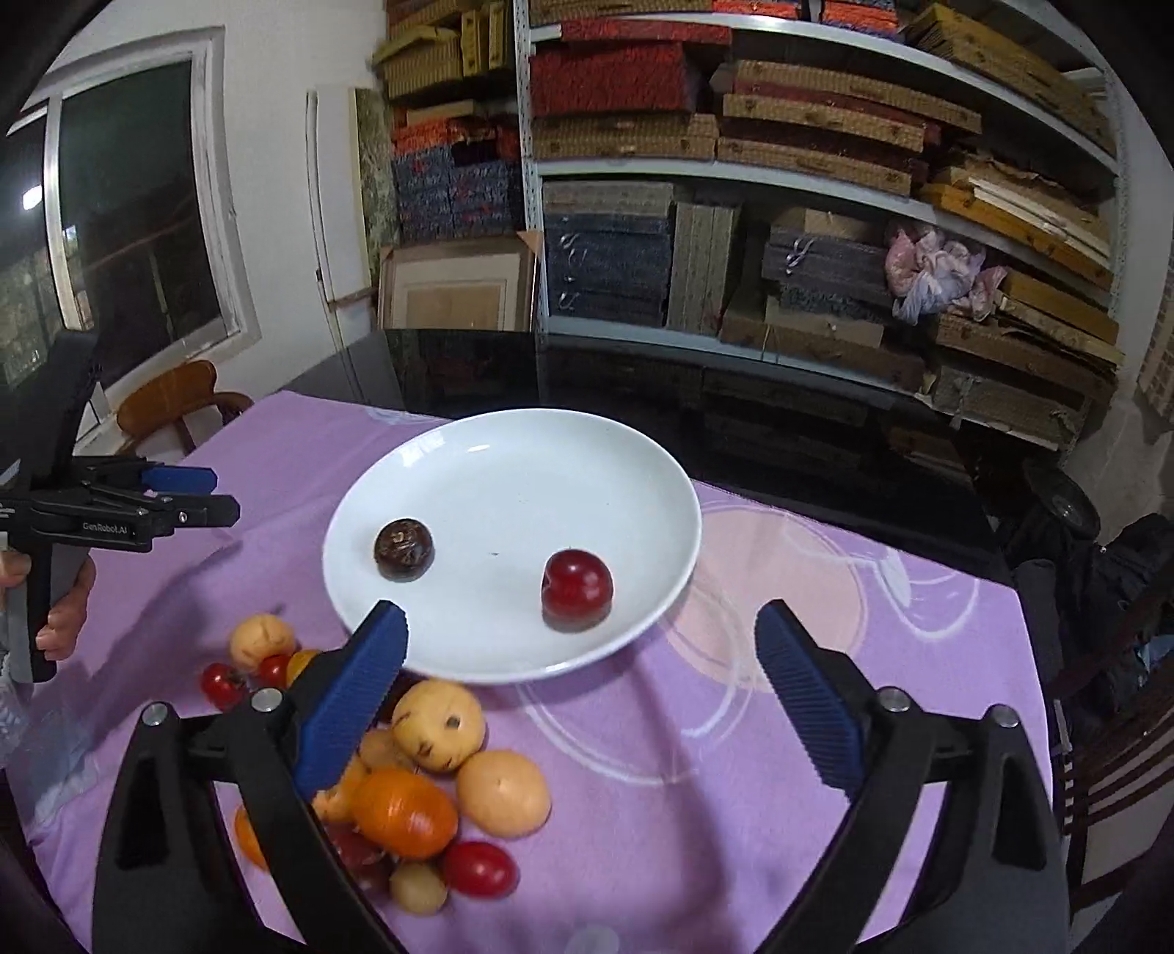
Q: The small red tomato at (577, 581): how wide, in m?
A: 0.039m
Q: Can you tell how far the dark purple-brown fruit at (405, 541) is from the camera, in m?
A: 0.282m
